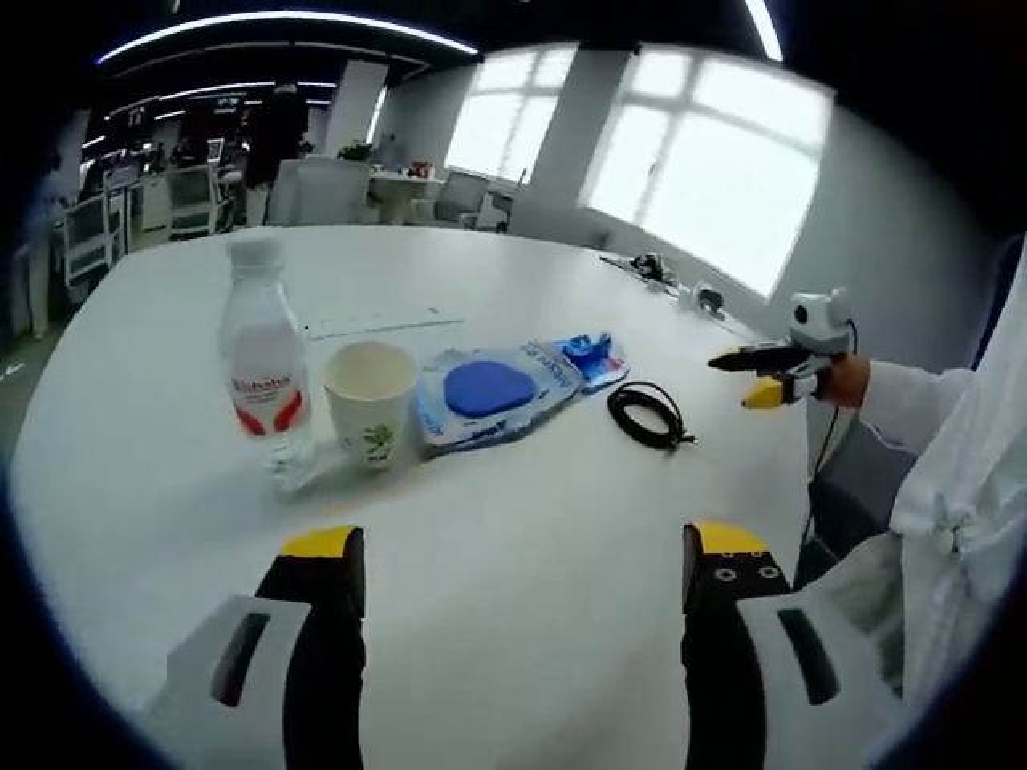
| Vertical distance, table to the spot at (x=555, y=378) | 1.6 centimetres |
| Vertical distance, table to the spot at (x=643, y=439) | 0.0 centimetres |
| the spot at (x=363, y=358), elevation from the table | 7.4 centimetres |
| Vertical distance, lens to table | 21.9 centimetres |
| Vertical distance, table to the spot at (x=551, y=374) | 1.7 centimetres |
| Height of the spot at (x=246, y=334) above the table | 12.9 centimetres |
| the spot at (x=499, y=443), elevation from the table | 0.0 centimetres |
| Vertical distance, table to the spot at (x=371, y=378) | 6.6 centimetres |
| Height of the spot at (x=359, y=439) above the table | 4.0 centimetres |
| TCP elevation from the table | 11.2 centimetres |
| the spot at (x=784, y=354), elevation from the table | 16.5 centimetres |
